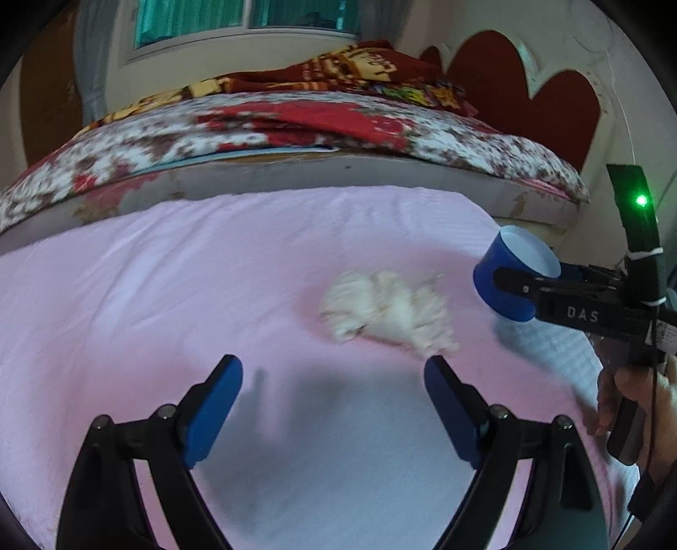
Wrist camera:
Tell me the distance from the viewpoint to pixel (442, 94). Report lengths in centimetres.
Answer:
Roughly 88.3 centimetres from the viewpoint.
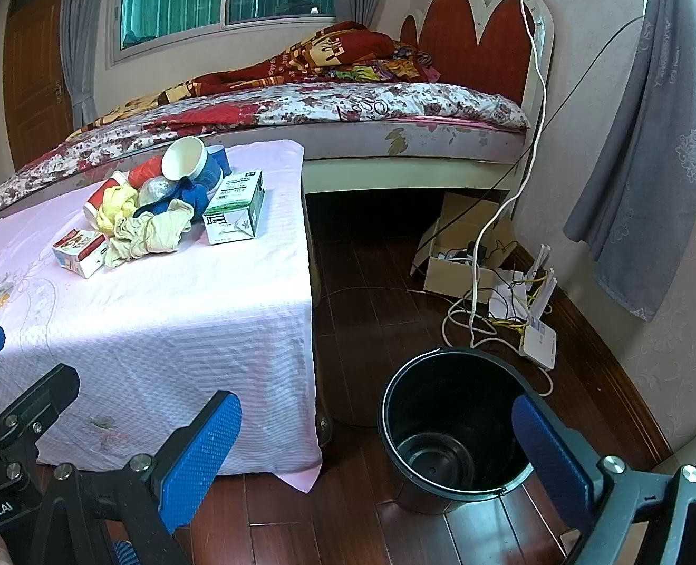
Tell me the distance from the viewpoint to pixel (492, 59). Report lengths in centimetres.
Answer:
Roughly 88.3 centimetres from the viewpoint.
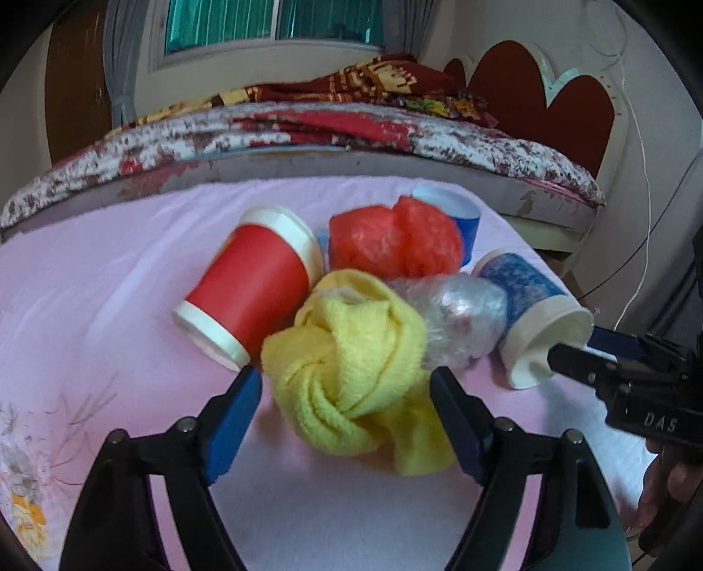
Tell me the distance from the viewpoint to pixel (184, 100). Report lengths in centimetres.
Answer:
Roughly 116.1 centimetres from the viewpoint.
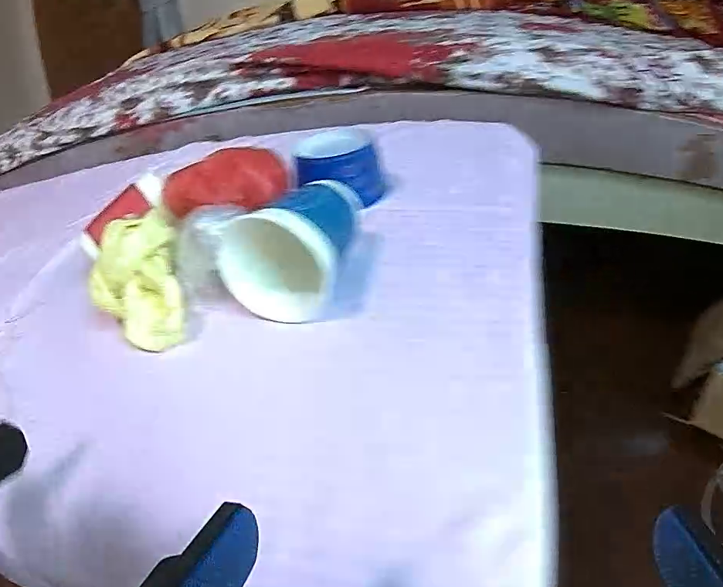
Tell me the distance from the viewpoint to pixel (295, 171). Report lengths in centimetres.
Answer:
Roughly 38.3 centimetres from the viewpoint.
